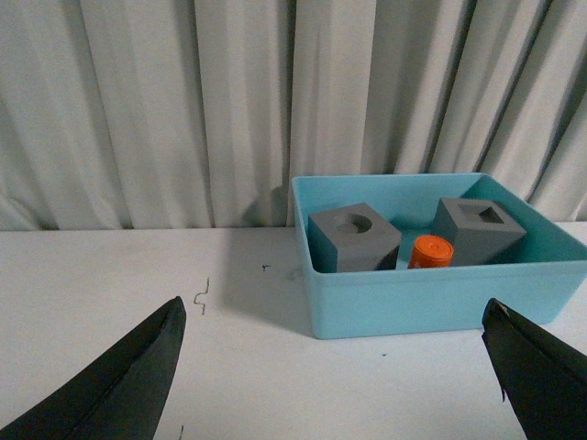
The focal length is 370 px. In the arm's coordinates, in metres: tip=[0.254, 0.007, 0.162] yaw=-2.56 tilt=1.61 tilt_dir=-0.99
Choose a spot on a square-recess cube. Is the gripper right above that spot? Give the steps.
Square-recess cube: pixel (481, 231)
Where the gripper would land: below the image
Gap right in the image ≈ 0.241 m
Gap up in the image ≈ 0.330 m
Image right, in the arm's axes = (cos(yaw), sin(yaw)) = (cos(-2.56), sin(-2.56)) = (-0.836, -0.549)
Image up, in the arm's axes = (-sin(yaw), cos(yaw)) = (0.549, -0.836)
Move = gap right × image right + gap up × image up = 0.241 × (-0.836, -0.549) + 0.330 × (0.549, -0.836) = (-0.020, -0.408) m
Goal = tip + move = (0.254, 0.007) + (-0.020, -0.408) = (0.234, -0.401) m
Length of the move = √((-0.020)² + (-0.408)²) = 0.408 m
Lined up (within 0.02 m)? 0.408 ≥ 0.02, so no
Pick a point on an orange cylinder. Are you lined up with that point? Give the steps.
Orange cylinder: pixel (433, 251)
Where the gripper would land: below the image
Gap right in the image ≈ 0.165 m
Gap up in the image ≈ 0.290 m
Image right, in the arm's axes = (cos(yaw), sin(yaw)) = (cos(-2.56), sin(-2.56)) = (-0.836, -0.549)
Image up, in the arm's axes = (-sin(yaw), cos(yaw)) = (0.549, -0.836)
Move = gap right × image right + gap up × image up = 0.165 × (-0.836, -0.549) + 0.290 × (0.549, -0.836) = (0.021, -0.333) m
Goal = tip + move = (0.254, 0.007) + (0.021, -0.333) = (0.275, -0.326) m
Length of the move = √(0.021² + (-0.333)²) = 0.334 m
Lined up (within 0.02 m)? 0.334 ≥ 0.02, so no
